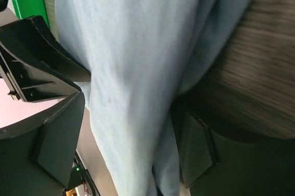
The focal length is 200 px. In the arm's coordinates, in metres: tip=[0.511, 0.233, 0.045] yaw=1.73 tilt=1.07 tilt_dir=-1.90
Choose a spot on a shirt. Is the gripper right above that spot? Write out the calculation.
Shirt: pixel (129, 26)
Where the gripper would land: (126, 96)
Offset right in the image ≈ 0.001 m
Offset up in the image ≈ 0.051 m
Image right, in the arm's axes = (cos(yaw), sin(yaw)) = (cos(1.73), sin(1.73)) = (-0.159, 0.987)
Image up, in the arm's axes = (-sin(yaw), cos(yaw)) = (-0.987, -0.159)
Move = offset right × image right + offset up × image up = 0.001 × (-0.159, 0.987) + 0.051 × (-0.987, -0.159) = (-0.050, -0.007) m
Target = tip + move = (0.511, 0.233) + (-0.050, -0.007) = (0.461, 0.226) m
Length of the move = √((-0.050)² + (-0.007)²) = 0.050 m
Lined up (within 0.02 m)? 0.050 ≥ 0.02, so no
